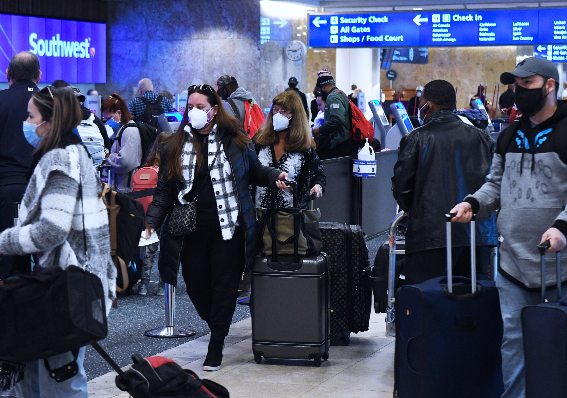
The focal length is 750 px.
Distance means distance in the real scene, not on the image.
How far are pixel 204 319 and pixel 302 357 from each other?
0.73 m

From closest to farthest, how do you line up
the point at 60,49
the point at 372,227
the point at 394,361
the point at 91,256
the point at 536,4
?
the point at 91,256 < the point at 394,361 < the point at 372,227 < the point at 536,4 < the point at 60,49

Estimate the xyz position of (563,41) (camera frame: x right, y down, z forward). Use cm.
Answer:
(550, -310, 1470)

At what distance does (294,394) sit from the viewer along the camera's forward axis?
12.5 feet

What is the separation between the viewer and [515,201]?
298 centimetres

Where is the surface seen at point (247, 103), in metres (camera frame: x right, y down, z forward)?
(-0.37, -0.99, 7.76)

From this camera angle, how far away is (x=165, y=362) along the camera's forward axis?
2.79m

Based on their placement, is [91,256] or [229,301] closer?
[91,256]

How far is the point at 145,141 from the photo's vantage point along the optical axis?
21.3 feet

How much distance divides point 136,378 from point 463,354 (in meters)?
1.34

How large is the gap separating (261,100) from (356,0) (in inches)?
128

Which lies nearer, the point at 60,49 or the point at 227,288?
the point at 227,288

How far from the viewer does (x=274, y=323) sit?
14.0 ft

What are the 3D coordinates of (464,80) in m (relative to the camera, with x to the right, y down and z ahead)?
(7.00, -4.60, 28.95)

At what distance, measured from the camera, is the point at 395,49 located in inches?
1116

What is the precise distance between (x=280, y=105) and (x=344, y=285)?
46.9 inches

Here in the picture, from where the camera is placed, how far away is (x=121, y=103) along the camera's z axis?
6566 mm

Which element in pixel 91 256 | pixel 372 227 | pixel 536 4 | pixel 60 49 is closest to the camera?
pixel 91 256

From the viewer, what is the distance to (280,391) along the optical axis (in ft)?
12.7

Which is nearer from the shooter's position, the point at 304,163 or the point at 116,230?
the point at 116,230

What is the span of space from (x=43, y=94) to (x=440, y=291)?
69.1 inches

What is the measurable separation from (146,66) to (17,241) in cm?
1624

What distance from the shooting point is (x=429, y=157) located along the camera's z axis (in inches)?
149
